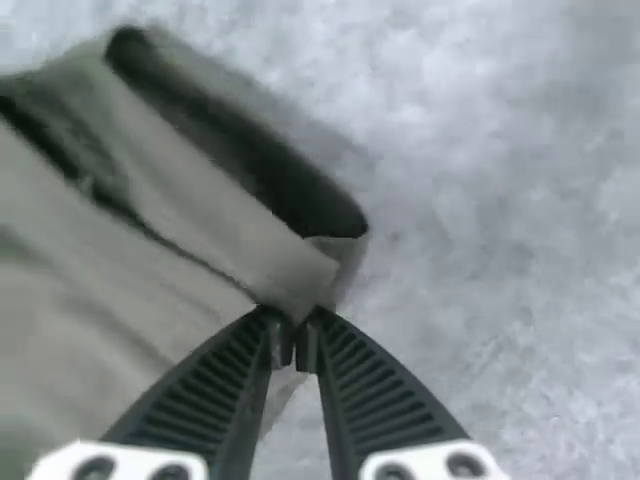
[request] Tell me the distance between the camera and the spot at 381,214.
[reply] 15.5 cm.
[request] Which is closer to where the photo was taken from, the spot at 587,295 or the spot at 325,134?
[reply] The spot at 325,134.
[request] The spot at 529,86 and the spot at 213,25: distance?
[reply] 9.9 cm.
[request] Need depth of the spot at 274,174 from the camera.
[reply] 14.1 cm.
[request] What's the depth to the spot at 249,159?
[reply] 14.0 cm.
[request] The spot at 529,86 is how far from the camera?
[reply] 14.4 cm.
